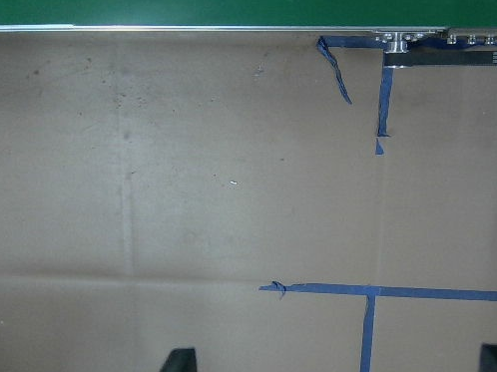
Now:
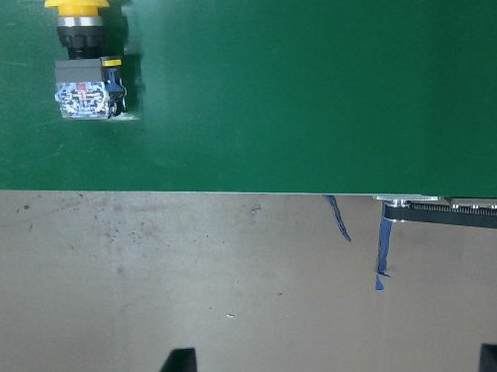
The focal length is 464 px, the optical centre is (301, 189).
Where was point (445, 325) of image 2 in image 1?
[444, 190]
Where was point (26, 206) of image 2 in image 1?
[36, 72]
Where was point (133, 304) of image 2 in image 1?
[139, 171]
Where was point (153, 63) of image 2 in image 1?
out of view
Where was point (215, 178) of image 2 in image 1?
[219, 11]
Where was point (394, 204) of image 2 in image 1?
[395, 50]
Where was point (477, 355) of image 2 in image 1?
[475, 221]
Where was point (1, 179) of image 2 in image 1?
[13, 16]
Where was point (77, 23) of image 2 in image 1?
out of view
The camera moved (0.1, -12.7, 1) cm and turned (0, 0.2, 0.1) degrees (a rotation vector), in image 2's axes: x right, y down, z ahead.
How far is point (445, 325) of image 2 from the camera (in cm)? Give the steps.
Same point in image 1: (444, 190)
Lens distortion: small
Corrected for the turn = (444, 190) rotated by (0, -0.2, -0.1) degrees = (442, 190)
Parallax in y = 190 - 325 = -135 px
Pixels from centre = 190 - 189 = 1 px
Depth = (focal length * move down - pixels from centre * move ahead) / parallax = (464 * (-12.7) - 1 * 1) / (-135) = (-5892.8 - 1) / (-135) = -5893.8 / (-135) = 43.7 cm
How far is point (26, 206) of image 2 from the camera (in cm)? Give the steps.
Same point in image 1: (36, 72)
Lens distortion: small
Corrected for the turn = (36, 72) rotated by (0, -0.2, -0.1) degrees = (34, 72)
Parallax in y = 72 - 206 = -134 px
Pixels from centre = 72 - 189 = -117 px
Depth = (focal length * move down - pixels from centre * move ahead) / parallax = (464 * (-12.7) - (-117) * 1) / (-134) = (-5892.8 - (-117)) / (-134) = -5775.8 / (-134) = 43.1 cm
